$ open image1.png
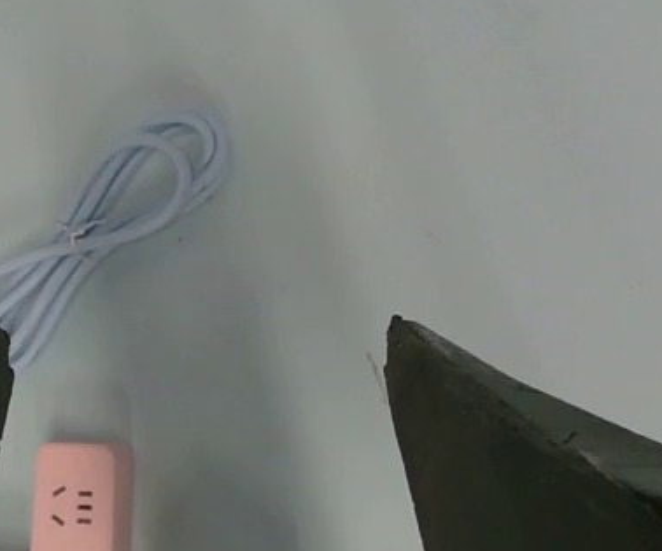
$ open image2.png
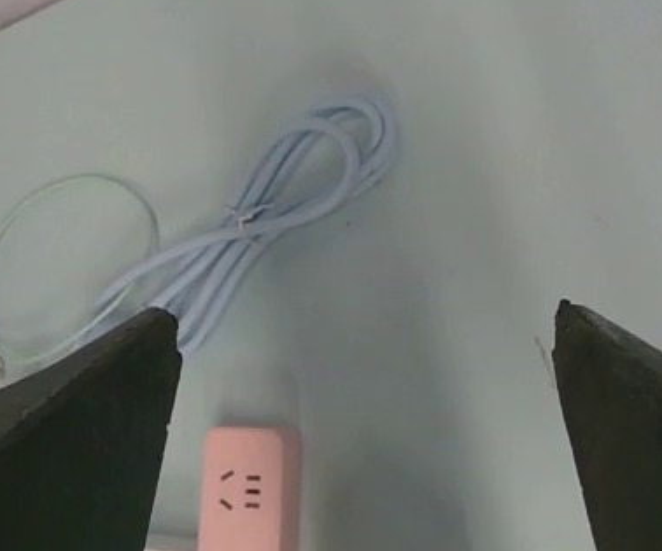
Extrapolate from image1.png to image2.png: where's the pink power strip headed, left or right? Right.
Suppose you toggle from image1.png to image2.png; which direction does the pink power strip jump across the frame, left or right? Right.
